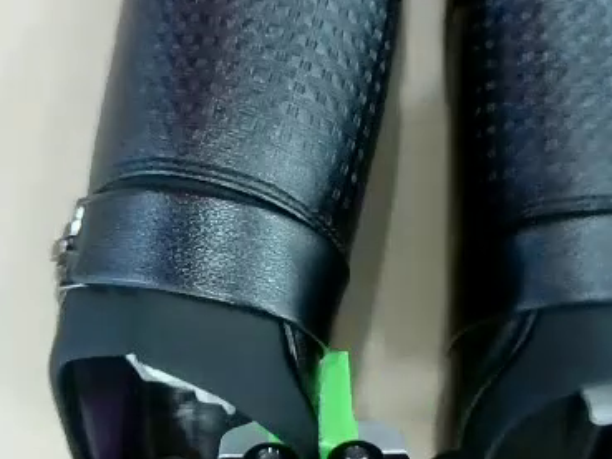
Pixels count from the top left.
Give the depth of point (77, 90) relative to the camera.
206 mm.

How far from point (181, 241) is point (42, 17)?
134 mm.

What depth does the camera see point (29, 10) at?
198 mm.

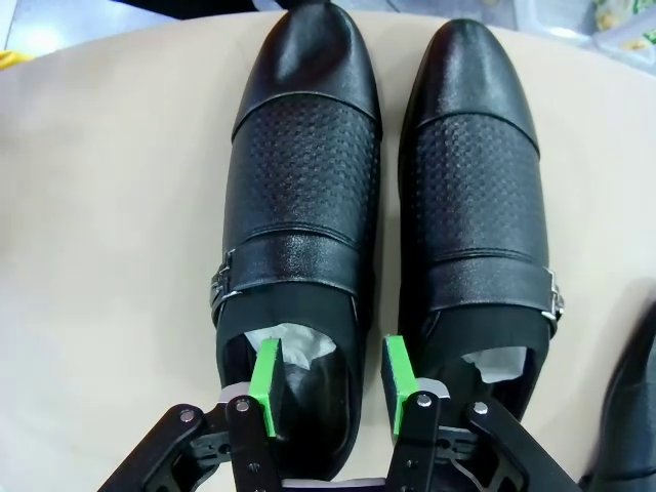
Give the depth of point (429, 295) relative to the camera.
155 mm.

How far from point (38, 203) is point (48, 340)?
128 mm.

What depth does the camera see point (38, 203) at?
247 mm.

